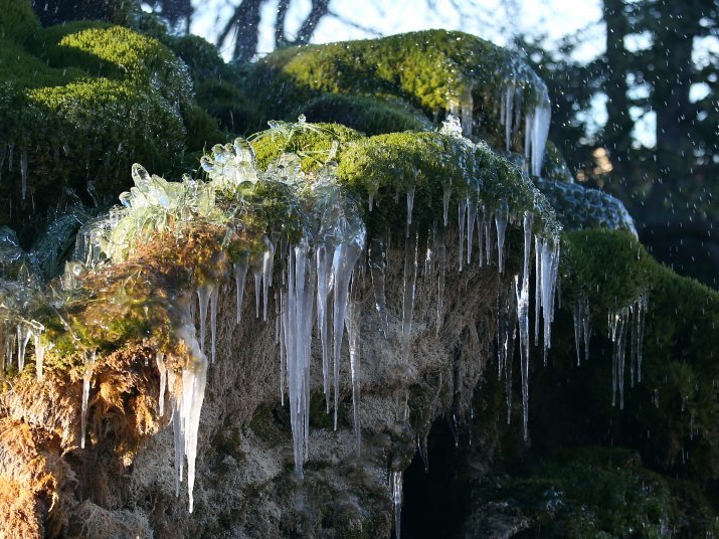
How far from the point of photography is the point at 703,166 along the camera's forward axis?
15.0 metres

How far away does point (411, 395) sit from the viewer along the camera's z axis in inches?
245

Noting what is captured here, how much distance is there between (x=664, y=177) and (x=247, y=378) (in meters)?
11.5

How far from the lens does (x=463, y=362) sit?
653cm

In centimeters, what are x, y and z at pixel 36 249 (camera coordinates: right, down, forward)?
(-169, -10, 521)

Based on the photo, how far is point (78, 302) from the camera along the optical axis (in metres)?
4.12

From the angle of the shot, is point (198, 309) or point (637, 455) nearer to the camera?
point (198, 309)

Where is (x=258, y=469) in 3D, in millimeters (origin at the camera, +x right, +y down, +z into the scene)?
(-525, 1043, 5186)

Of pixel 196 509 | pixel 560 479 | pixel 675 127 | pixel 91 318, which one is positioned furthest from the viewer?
pixel 675 127

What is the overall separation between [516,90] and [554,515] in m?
3.75

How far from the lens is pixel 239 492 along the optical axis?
5058 millimetres

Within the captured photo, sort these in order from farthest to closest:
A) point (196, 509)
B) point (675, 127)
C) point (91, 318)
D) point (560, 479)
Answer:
point (675, 127) > point (560, 479) > point (196, 509) > point (91, 318)

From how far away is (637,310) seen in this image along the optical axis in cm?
714

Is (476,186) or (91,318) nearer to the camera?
(91,318)

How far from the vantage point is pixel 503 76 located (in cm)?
836

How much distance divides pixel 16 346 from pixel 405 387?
2506 mm

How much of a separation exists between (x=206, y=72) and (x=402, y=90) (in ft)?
5.97

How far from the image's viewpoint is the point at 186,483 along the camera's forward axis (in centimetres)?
469

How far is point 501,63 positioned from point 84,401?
5.49 m

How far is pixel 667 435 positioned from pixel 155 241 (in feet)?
14.8

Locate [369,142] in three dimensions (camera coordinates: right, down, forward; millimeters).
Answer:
(55, -695, 5418)

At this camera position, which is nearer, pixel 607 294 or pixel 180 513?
pixel 180 513

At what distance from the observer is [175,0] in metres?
14.5
